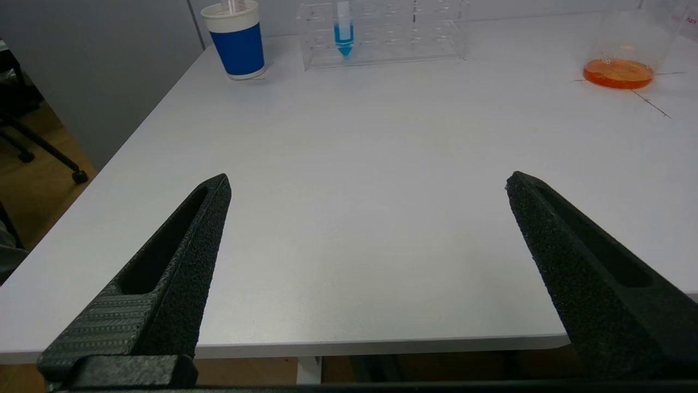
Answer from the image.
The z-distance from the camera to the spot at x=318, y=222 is 292 mm.
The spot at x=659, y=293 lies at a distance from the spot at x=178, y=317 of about 103 mm.
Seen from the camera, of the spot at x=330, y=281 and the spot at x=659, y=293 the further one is the spot at x=330, y=281.
